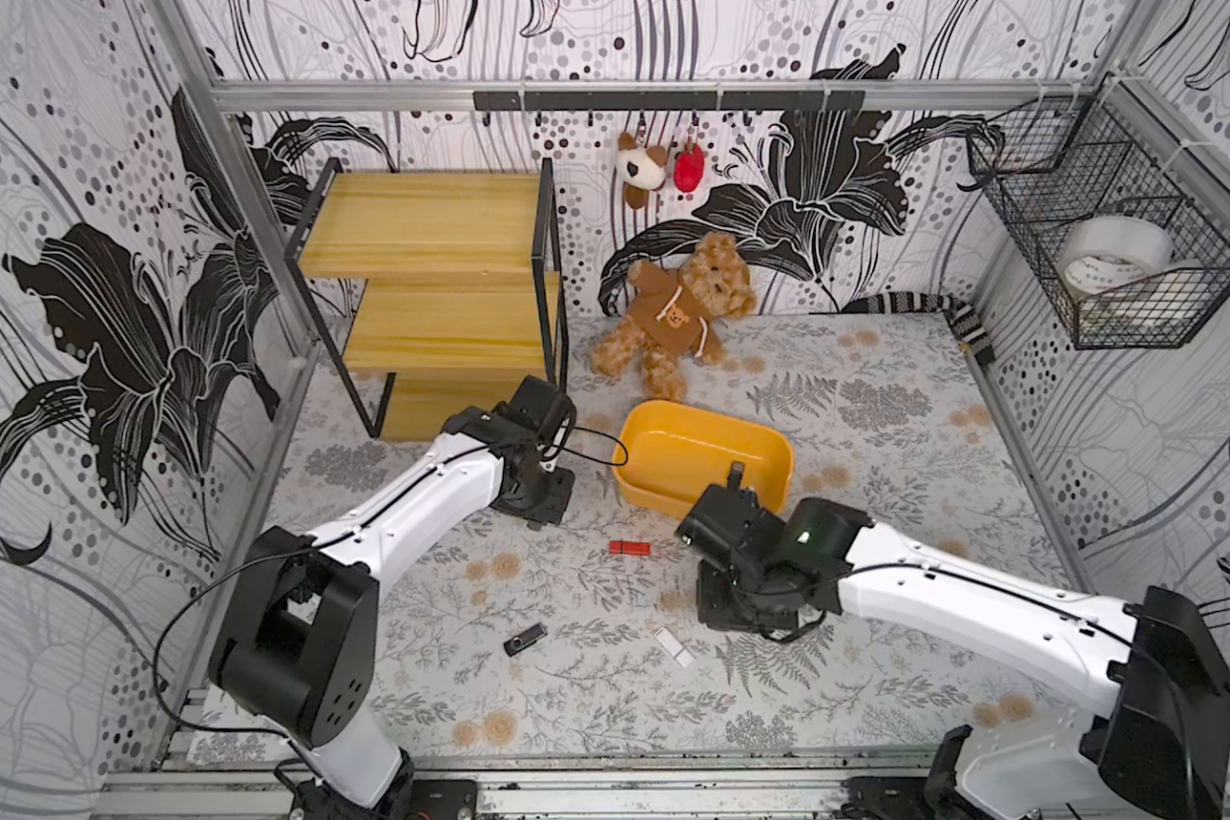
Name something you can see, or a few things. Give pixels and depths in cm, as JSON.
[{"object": "black silver swivel usb drive", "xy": [535, 633], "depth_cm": 88.2}, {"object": "white tape roll", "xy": [1108, 251], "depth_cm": 72.9}, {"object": "striped black white plush tail", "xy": [968, 321], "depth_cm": 122.9}, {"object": "hanging red plush toy", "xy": [689, 165], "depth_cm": 96.0}, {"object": "brown teddy bear", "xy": [678, 316], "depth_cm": 112.2}, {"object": "black wire basket", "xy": [1131, 243], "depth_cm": 73.5}]
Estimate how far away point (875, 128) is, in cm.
101.0
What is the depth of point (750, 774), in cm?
78.4
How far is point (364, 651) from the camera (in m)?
0.488
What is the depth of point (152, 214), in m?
0.844
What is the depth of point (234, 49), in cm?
90.3
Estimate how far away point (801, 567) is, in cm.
54.0
